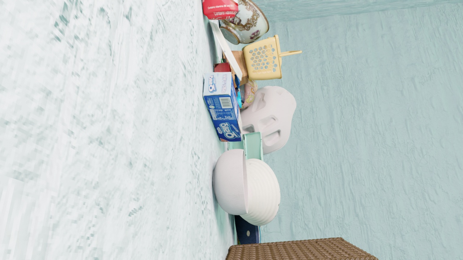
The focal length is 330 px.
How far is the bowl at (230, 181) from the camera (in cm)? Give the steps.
Edges: (228, 150), (232, 214)
Physical size ~ 13.3 cm
Size in the image = sqrt((232 - 228)**2 + (214 - 150)**2) = 64 px
Distance = focal length * physical size / size in the image = 330 * 13.3 / 64 = 68.6 cm
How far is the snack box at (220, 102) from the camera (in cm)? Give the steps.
Edges: (214, 72), (229, 141)
Physical size ~ 15.5 cm
Size in the image = sqrt((229 - 214)**2 + (141 - 72)**2) = 71 px
Distance = focal length * physical size / size in the image = 330 * 15.5 / 71 = 72.0 cm
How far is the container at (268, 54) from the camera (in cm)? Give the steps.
Edges: (242, 52), (301, 52)
Physical size ~ 18.2 cm
Size in the image = 301 - 242 = 59 px
Distance = focal length * physical size / size in the image = 330 * 18.2 / 59 = 101.8 cm
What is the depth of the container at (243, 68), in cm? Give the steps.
Edges: (232, 50), (241, 85)
Physical size ~ 10.9 cm
Size in the image = sqrt((241 - 232)**2 + (85 - 50)**2) = 36 px
Distance = focal length * physical size / size in the image = 330 * 10.9 / 36 = 99.9 cm
